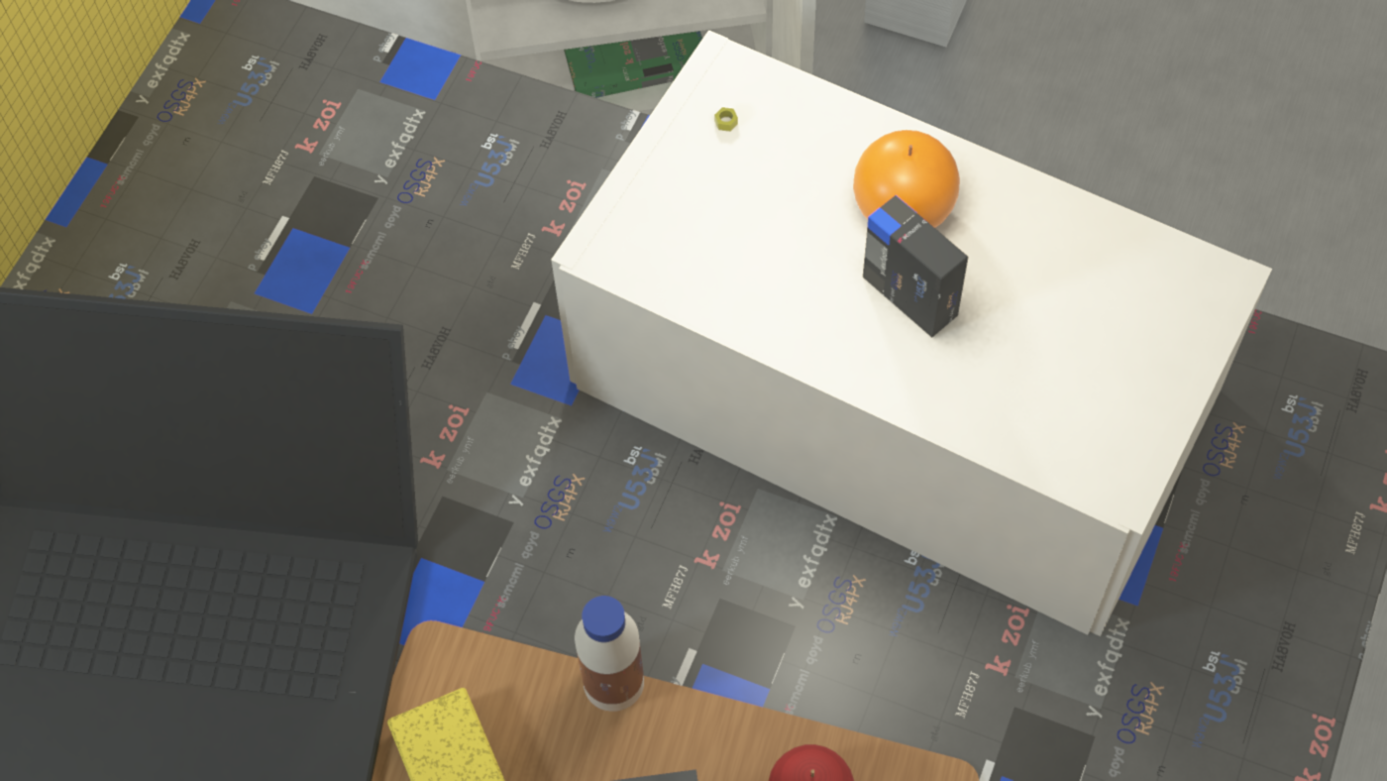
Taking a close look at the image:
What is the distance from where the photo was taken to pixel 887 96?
2.861 metres

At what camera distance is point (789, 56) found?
239.7 centimetres

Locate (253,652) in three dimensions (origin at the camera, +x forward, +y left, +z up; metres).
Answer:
(1.538, 0.333, -0.198)

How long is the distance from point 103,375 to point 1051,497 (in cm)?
69.9

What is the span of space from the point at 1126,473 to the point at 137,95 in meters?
0.949

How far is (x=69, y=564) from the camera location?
5.177 ft

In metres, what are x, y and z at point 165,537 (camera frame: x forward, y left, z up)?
(1.587, 0.412, -0.115)

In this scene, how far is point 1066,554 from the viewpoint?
1.457 m

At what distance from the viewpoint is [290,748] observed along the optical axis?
4.928 feet

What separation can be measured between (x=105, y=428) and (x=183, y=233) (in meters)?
0.258

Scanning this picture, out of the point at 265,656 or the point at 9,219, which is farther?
the point at 9,219

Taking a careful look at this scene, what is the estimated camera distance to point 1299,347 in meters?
1.664

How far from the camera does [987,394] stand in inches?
56.68

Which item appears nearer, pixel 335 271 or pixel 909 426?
pixel 909 426

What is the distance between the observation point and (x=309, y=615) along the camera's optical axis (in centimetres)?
155.2

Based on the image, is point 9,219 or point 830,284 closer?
point 830,284

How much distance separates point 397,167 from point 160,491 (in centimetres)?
36.9
